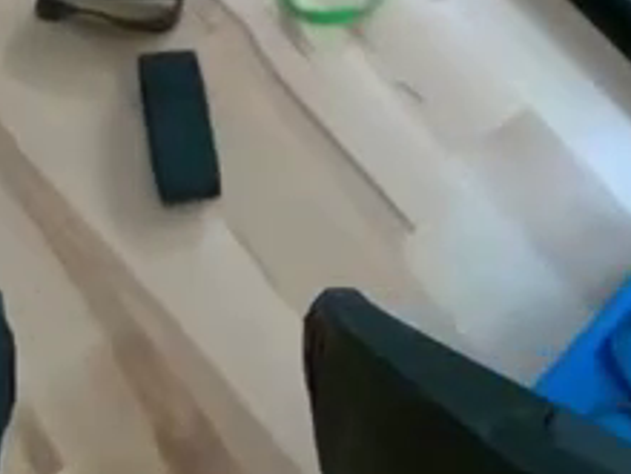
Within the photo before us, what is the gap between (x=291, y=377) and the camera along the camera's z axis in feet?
0.99

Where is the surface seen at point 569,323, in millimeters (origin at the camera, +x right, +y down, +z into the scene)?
(81, 28, 342)

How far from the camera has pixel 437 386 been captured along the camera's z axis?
8.6 centimetres

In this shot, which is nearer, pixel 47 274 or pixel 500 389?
pixel 500 389

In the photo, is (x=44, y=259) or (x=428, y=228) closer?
(x=44, y=259)

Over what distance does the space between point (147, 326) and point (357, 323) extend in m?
0.20

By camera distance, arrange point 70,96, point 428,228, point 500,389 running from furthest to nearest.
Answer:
point 428,228 → point 70,96 → point 500,389

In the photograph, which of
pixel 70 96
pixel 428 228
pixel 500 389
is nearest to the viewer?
pixel 500 389

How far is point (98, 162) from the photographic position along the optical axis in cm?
31.1

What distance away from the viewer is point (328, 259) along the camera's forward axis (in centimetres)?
32.4

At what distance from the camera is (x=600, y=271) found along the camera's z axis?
0.35m

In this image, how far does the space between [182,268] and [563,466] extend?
0.24 metres

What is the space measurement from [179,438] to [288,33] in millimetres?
160

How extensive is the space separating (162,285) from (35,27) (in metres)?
0.11

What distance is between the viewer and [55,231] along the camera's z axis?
11.67 inches

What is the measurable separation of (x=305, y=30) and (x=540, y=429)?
29.8 centimetres

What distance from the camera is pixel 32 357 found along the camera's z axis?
0.28m

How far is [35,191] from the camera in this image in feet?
0.98

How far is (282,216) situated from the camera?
1.066 feet

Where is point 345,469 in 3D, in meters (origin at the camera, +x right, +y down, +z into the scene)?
(0.002, 0.023, 0.099)

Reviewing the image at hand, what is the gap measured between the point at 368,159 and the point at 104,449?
0.459ft

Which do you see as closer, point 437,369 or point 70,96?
point 437,369

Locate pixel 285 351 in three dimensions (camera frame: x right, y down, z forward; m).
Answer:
(-0.011, 0.036, 0.305)
